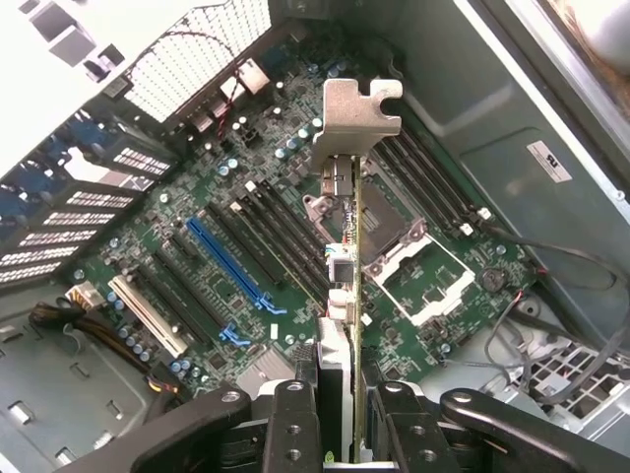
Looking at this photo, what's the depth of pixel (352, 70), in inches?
Close to 13.1 inches.
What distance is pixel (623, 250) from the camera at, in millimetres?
I'd say 234 millimetres.
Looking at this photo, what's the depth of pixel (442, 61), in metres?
About 0.255 metres.
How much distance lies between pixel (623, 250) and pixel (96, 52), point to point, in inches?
That's roughly 12.3 inches.
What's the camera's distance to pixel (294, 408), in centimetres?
Approximately 9.8 centimetres.
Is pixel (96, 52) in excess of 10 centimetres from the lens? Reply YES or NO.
YES
